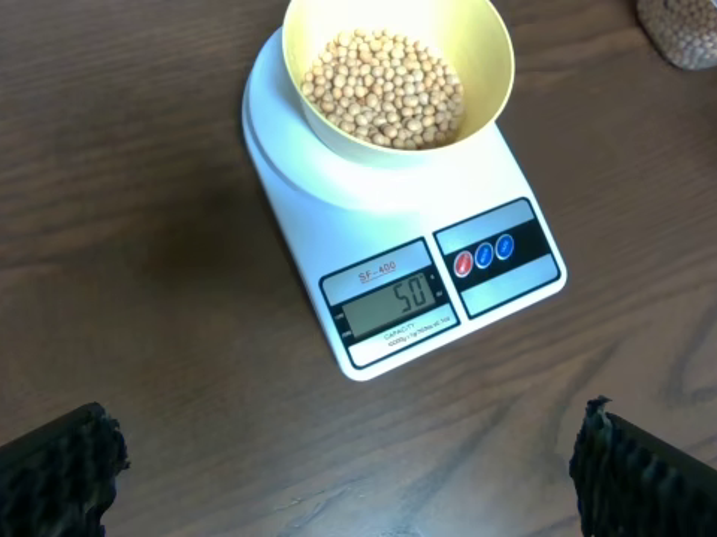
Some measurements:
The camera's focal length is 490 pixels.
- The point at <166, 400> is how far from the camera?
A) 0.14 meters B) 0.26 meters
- B) 0.26 meters
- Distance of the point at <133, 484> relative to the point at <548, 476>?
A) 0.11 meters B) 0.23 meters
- B) 0.23 meters
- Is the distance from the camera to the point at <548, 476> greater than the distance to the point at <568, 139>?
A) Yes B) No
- B) No
